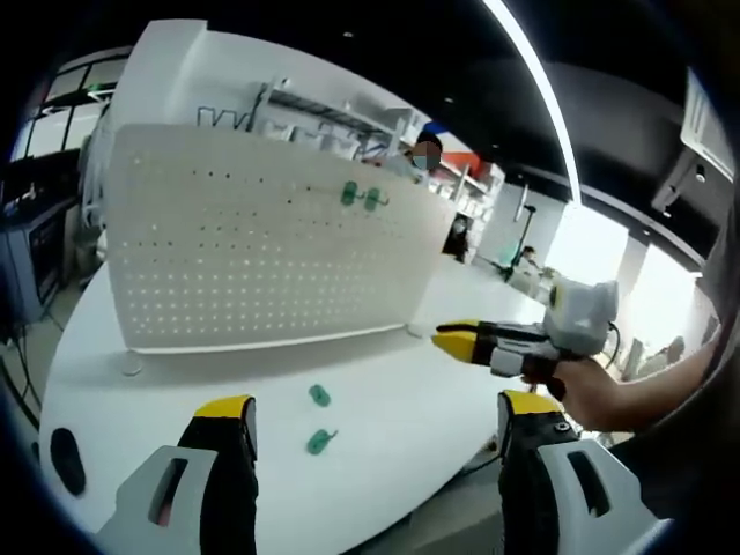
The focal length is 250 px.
Depth of point (282,101) from the viewer, in m? A rough figure will do. Leave out the unit.
1.82
What's the depth of point (330,192) in this frame, in m? A rough figure will do. Leave out the unit.
0.38
Along the viewing direction, how far away is point (520,339), in m? A rough figure will do. Leave out the unit.
0.23
Of point (490,141) and point (458,405), is the latter farther from the camera? (Y/N)
N
